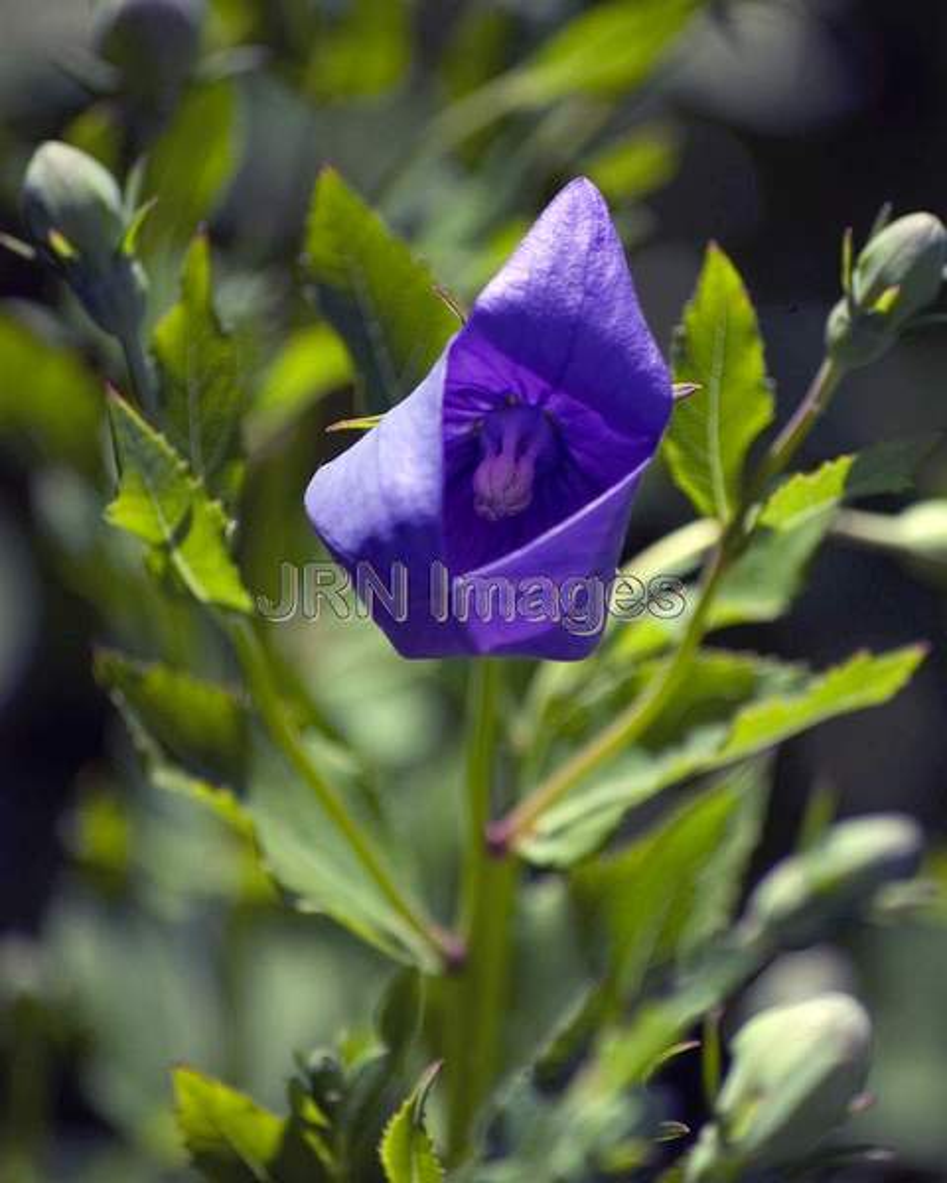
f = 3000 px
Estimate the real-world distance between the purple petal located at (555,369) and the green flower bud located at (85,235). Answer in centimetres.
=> 5.8 cm
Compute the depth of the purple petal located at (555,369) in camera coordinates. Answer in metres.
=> 0.266 m
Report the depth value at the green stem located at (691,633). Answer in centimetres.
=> 29.8 cm
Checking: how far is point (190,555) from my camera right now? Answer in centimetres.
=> 29.2 cm
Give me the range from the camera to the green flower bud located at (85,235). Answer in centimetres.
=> 29.8 cm
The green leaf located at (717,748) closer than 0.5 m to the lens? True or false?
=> true
